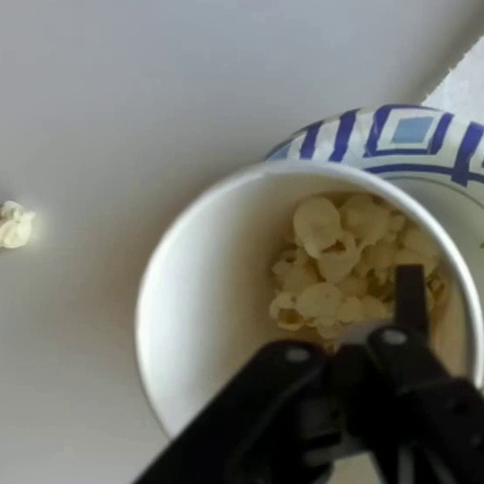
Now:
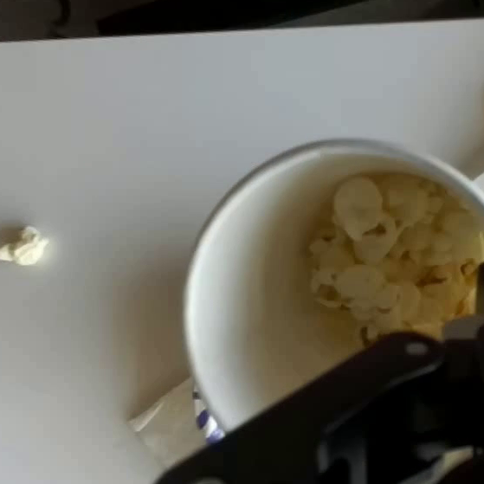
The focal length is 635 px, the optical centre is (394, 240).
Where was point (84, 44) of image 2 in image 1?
out of view
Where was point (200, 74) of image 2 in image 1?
out of view
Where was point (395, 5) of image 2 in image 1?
out of view
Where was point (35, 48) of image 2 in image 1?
out of view
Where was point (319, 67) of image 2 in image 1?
out of view
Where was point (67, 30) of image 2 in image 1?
hidden
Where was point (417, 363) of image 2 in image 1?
on the gripper
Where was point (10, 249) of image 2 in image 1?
out of view
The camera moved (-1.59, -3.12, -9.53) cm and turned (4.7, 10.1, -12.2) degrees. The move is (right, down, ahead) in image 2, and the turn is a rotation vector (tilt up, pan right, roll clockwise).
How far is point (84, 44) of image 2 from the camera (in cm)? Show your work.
In image 1: out of view, so can't triangulate
Depth by eye ≈ 35.2 cm
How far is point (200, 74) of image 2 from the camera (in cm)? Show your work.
In image 1: out of view, so can't triangulate
Depth by eye ≈ 35.3 cm
